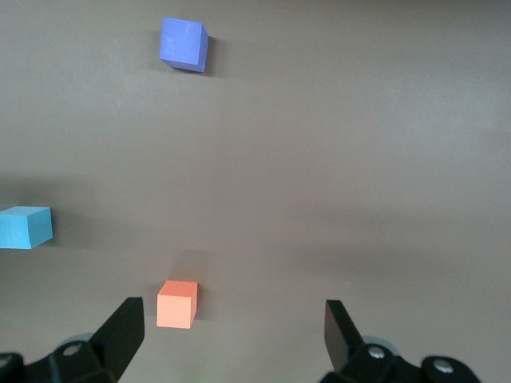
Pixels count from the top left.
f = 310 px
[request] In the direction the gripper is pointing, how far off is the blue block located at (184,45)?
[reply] 33.3cm
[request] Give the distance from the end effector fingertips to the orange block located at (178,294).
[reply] 43.0cm
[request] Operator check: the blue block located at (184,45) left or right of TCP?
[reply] left
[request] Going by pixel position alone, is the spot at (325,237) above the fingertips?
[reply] yes
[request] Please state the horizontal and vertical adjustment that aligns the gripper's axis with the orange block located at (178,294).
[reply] 12.8cm to the left, 16.8cm down
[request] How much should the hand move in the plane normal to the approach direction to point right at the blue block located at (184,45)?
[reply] 9.7cm to the left, 24.6cm up
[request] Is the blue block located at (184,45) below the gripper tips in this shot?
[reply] no
